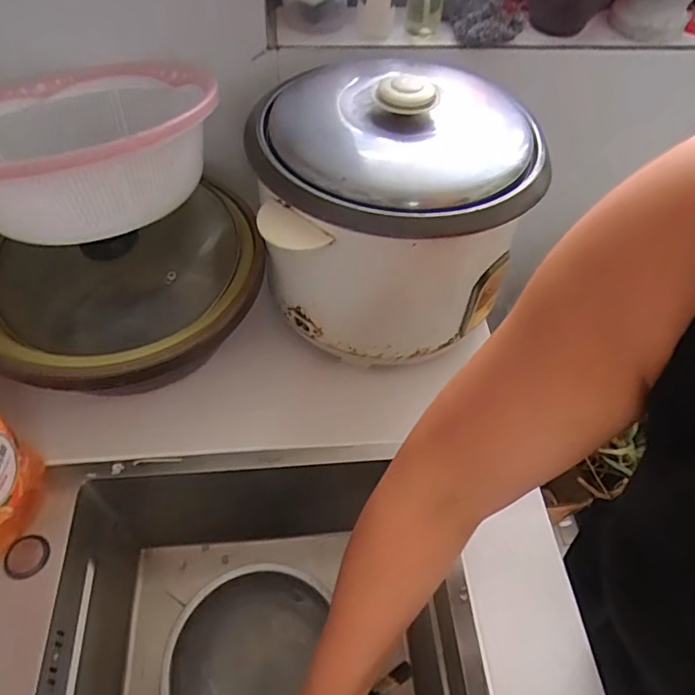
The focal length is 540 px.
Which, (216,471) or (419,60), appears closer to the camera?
(216,471)

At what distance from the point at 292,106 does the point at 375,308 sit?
0.23m

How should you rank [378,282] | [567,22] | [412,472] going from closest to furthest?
[412,472] → [378,282] → [567,22]

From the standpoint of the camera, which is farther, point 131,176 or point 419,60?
point 419,60

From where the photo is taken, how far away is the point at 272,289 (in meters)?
0.62

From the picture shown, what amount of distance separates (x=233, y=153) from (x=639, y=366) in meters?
0.48

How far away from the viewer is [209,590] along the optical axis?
0.61 metres

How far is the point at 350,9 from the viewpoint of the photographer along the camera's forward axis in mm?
696

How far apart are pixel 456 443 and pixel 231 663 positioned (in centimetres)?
42.3

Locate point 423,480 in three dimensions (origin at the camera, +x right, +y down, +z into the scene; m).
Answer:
(0.054, 0.095, 0.383)

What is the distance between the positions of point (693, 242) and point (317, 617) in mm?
586

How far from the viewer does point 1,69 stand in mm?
682

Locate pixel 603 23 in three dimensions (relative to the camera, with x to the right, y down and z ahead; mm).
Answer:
(335, -424, 706)

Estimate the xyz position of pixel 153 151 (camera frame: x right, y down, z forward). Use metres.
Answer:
(-0.167, -0.168, 0.464)

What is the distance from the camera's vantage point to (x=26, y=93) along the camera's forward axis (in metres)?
0.60

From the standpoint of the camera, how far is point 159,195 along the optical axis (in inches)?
20.39

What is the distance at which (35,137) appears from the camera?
0.66 metres

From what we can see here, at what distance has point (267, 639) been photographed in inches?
24.49

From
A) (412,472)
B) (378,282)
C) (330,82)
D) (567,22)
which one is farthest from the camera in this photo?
(567,22)

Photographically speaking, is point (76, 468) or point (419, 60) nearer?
point (76, 468)

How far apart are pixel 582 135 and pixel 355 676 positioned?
81.7 cm

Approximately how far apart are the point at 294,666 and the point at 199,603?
0.432 ft

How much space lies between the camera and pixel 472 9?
26.40 inches
